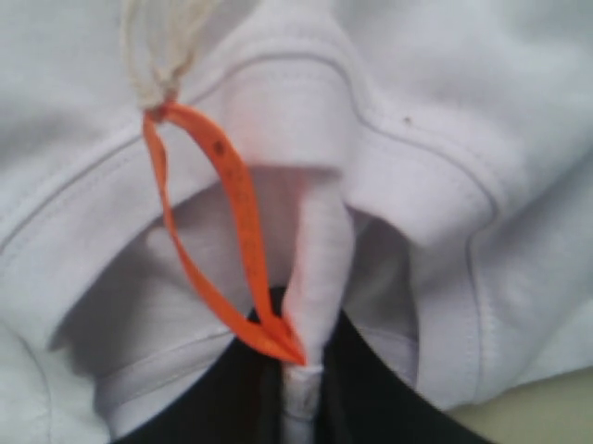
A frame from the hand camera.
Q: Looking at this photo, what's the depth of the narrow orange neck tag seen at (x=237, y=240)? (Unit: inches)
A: ~4.3 in
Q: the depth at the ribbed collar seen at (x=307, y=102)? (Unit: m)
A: ~0.093 m
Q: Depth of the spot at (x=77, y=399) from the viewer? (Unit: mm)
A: ~123 mm
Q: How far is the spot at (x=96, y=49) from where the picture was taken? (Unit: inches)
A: ~3.9 in
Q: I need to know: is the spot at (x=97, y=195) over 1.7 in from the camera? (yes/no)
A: yes
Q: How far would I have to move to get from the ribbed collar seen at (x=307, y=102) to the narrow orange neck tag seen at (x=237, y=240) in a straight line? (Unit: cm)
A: ~3.8 cm
